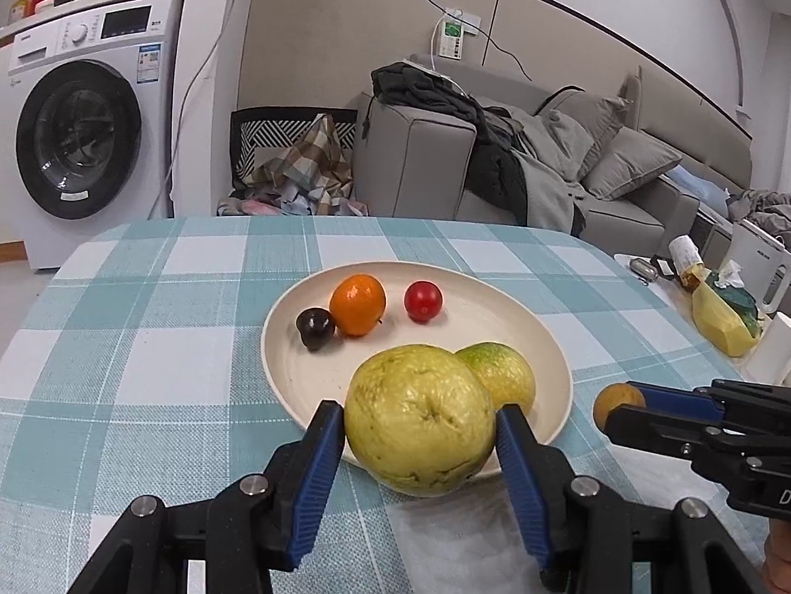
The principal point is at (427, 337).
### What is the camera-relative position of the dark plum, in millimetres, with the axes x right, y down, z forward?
[-64, 11, 235]

